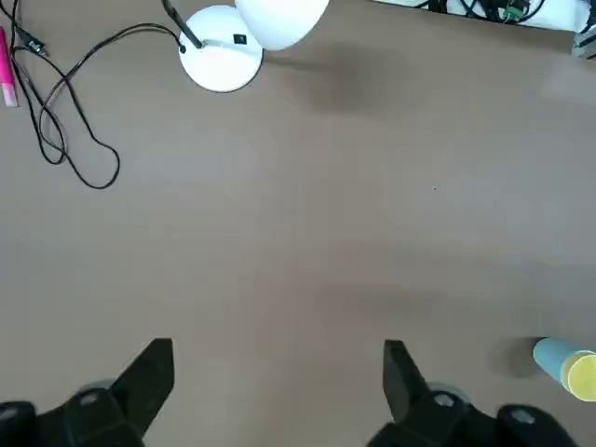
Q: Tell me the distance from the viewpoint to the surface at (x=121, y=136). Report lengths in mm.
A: 616
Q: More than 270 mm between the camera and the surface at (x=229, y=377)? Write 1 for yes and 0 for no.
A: 1
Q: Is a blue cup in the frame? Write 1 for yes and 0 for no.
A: 1
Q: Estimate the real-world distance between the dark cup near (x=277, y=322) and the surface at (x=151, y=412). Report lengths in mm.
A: Dark cup not found.
